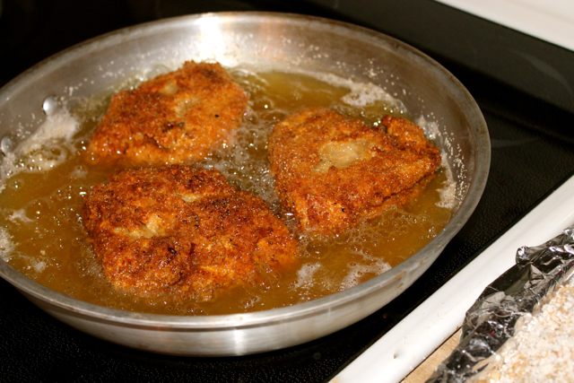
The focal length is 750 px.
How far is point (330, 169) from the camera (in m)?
0.462
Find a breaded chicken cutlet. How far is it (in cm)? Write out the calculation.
Pixel: (183, 231)
Edges: (82, 217), (296, 248)
Size in the image = √((296 - 82)² + (248 - 217)²) = 216 px
Physical size ≈ 12.5 cm
Distance = focal length × physical size / size in the image = 750 × 12.5 / 216 = 43.4 cm
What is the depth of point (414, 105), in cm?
52.6
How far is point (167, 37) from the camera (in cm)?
57.0
